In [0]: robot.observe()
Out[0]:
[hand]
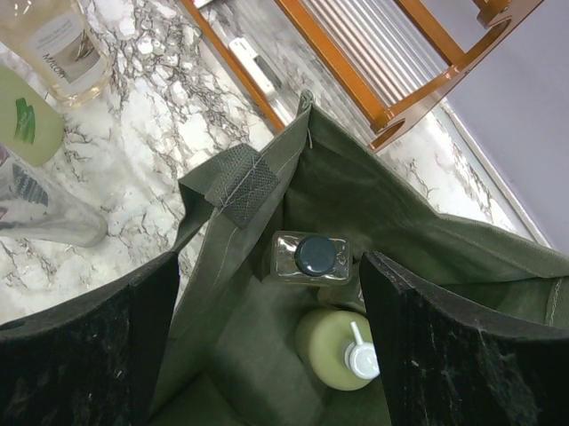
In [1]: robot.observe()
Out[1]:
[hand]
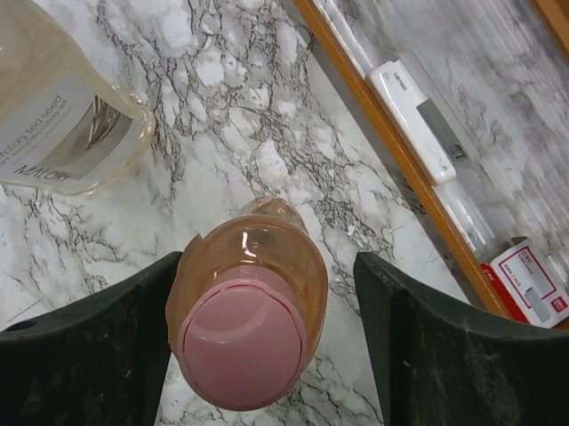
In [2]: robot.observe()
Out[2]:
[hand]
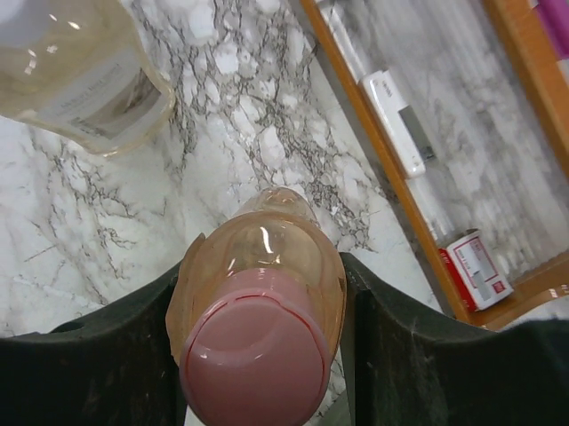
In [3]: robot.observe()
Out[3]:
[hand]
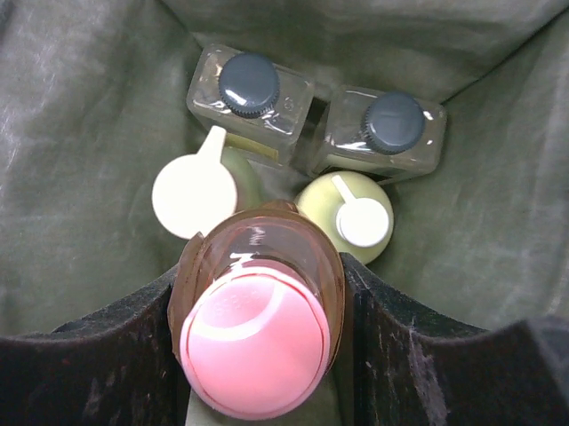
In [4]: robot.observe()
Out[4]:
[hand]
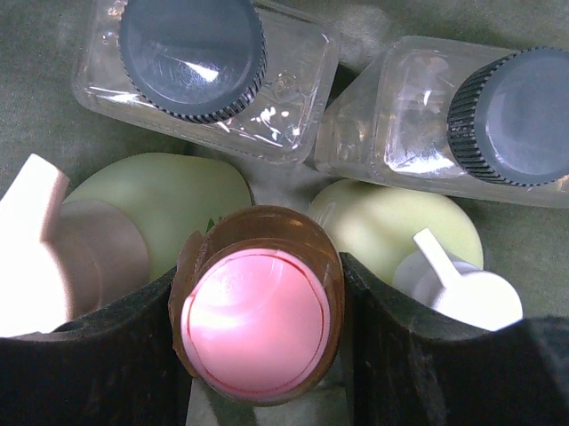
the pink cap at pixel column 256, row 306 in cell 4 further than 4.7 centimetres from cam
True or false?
True.

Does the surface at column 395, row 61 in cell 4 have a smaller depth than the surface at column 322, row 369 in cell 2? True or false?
False.

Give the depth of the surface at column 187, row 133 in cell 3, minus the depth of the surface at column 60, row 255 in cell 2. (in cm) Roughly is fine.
-5 centimetres.

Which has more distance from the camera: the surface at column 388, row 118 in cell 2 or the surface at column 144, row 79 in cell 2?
The surface at column 388, row 118 in cell 2.

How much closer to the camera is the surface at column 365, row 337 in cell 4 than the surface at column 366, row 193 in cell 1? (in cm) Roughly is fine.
20 centimetres.

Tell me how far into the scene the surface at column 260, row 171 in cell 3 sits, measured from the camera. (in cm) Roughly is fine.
38 centimetres.

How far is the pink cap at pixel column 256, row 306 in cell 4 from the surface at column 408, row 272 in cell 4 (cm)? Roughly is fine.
7 centimetres.

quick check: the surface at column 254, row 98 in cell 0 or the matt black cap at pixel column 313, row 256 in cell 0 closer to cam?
The matt black cap at pixel column 313, row 256 in cell 0.

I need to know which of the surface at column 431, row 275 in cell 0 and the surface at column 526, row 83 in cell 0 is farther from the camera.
The surface at column 526, row 83 in cell 0.

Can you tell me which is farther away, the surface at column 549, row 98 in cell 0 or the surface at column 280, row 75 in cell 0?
The surface at column 280, row 75 in cell 0.

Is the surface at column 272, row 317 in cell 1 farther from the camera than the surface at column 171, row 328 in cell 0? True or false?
False.

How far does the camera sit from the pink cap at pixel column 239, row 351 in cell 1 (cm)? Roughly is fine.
8 centimetres.

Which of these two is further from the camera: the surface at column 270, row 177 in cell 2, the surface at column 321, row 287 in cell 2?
The surface at column 270, row 177 in cell 2.

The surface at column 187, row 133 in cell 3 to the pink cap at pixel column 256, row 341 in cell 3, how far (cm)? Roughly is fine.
22 centimetres.

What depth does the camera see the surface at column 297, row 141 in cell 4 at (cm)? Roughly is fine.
10 centimetres.

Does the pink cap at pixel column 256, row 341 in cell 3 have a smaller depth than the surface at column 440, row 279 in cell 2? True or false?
True.

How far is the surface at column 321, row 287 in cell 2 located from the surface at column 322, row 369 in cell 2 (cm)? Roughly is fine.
3 centimetres.

